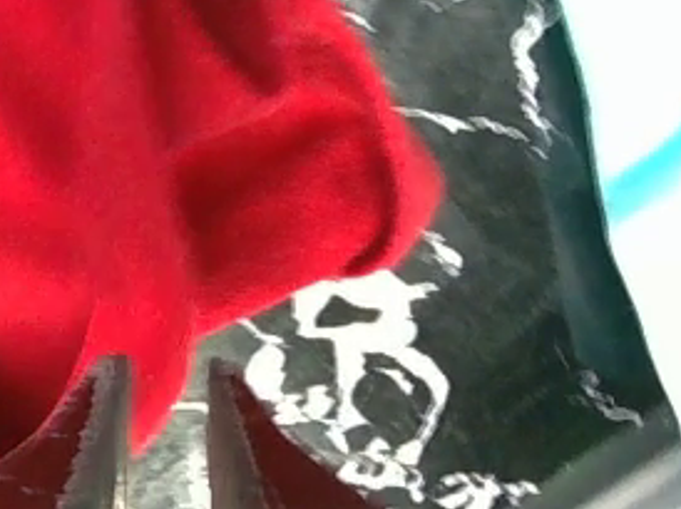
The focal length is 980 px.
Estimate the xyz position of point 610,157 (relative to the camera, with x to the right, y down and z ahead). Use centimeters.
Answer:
(5.7, -2.1, 22.2)

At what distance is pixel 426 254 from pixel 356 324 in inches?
0.93

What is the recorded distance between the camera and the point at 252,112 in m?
0.182

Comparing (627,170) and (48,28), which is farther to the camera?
(627,170)

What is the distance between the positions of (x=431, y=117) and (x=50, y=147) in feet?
0.276

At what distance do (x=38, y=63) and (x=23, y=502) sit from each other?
10.6cm

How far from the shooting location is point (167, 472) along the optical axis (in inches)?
9.69

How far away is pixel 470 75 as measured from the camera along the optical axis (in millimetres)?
216

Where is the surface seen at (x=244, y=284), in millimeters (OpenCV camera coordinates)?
(-20, 6, 198)

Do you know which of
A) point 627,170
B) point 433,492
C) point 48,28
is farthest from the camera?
point 433,492

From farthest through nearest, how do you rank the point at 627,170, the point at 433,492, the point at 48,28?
the point at 433,492, the point at 627,170, the point at 48,28

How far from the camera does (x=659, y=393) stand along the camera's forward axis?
0.921 ft

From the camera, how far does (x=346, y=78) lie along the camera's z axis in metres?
0.190

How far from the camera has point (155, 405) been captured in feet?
0.631

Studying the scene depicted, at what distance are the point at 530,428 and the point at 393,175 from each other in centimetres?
10.6

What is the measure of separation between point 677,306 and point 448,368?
55 millimetres

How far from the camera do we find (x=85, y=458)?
0.339ft

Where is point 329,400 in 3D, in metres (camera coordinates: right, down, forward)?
(-0.004, 0.037, 0.249)

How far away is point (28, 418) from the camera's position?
21.0 cm

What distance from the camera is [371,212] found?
0.200 metres

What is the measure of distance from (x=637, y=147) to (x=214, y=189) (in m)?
0.090
